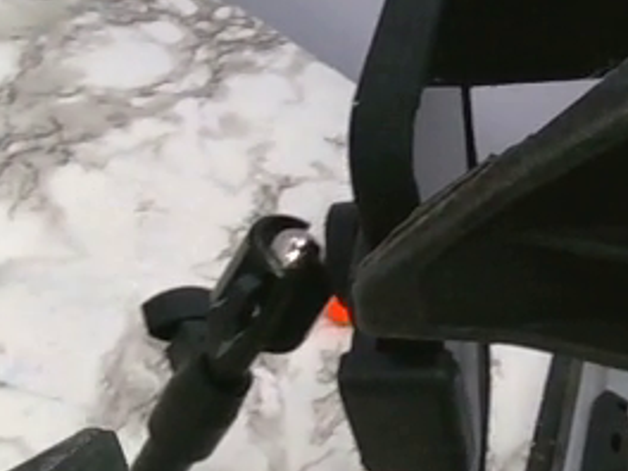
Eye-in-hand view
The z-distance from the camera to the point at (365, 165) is 0.159m.
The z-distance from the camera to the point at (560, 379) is 0.581m.
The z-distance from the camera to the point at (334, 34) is 0.745m.
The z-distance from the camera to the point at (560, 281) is 0.152m.
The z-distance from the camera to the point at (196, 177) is 0.567m.
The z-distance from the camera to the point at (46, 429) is 0.405m.
